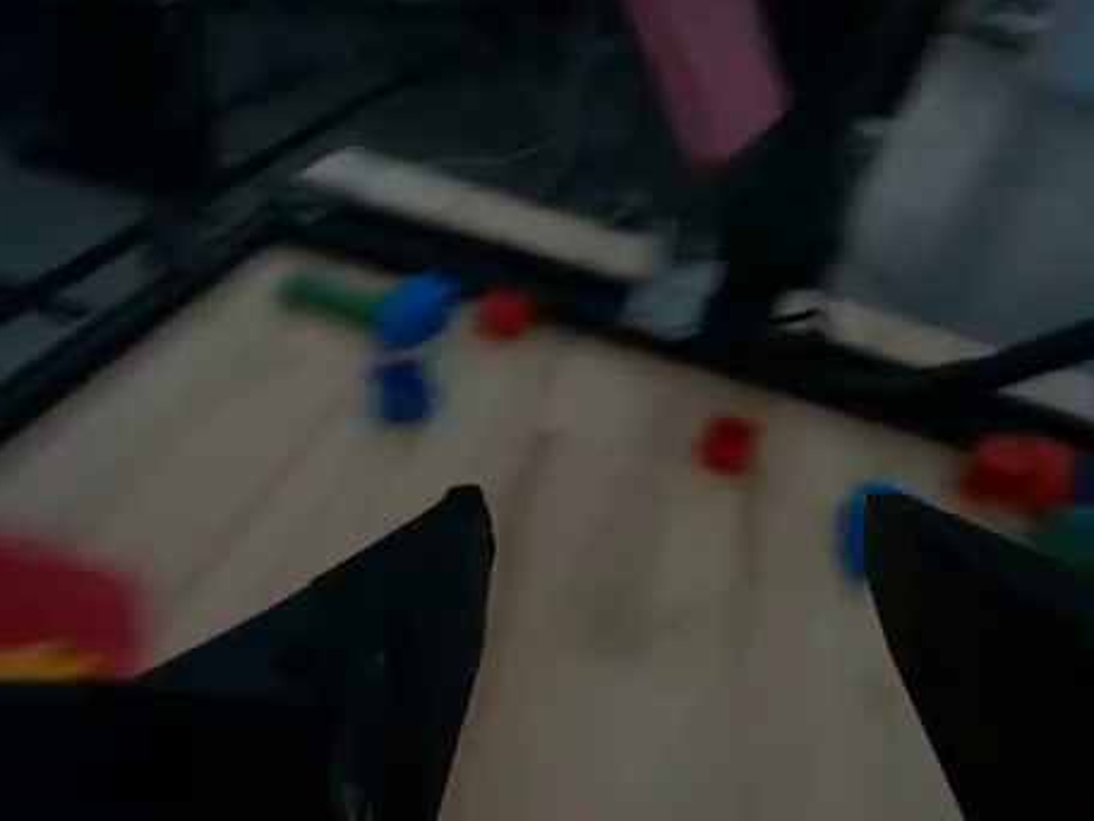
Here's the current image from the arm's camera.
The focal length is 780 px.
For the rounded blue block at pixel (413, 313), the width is 4.2cm.
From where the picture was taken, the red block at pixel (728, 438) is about 50.3cm away.
